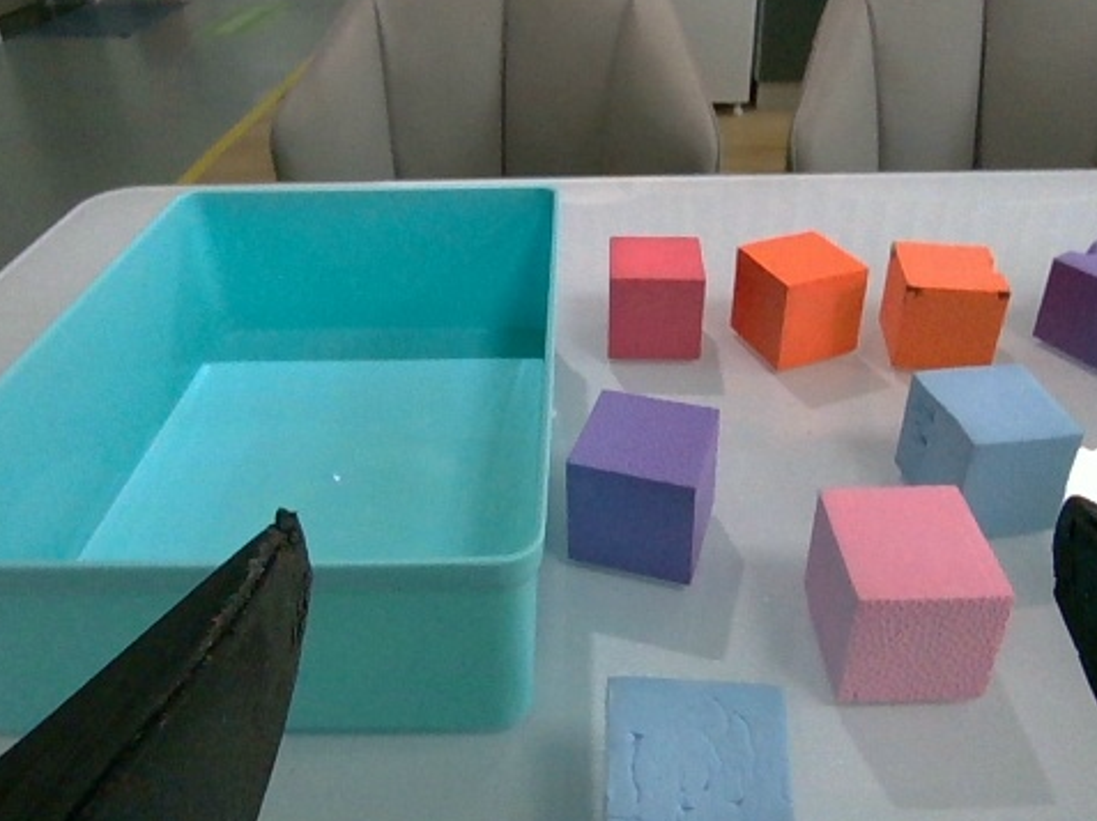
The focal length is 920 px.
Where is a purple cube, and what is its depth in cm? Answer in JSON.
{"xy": [642, 463], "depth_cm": 40.2}
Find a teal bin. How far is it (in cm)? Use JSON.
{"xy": [330, 357], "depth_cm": 58.8}
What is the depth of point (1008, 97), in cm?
100.1
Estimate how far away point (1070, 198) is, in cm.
80.8
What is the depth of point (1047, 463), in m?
0.422
